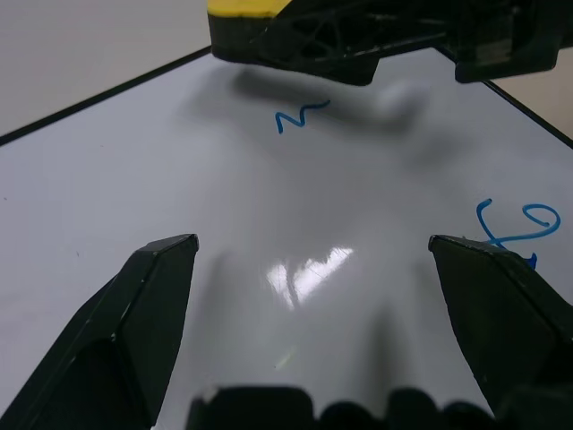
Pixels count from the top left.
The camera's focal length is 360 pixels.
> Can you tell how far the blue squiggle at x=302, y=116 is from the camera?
6.8 inches
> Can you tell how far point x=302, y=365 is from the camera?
4.5 inches
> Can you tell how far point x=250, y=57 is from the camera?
5.1 inches
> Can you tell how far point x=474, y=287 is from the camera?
3.2 inches
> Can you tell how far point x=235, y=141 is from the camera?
6.3 inches
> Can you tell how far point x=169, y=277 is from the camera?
3.2 inches
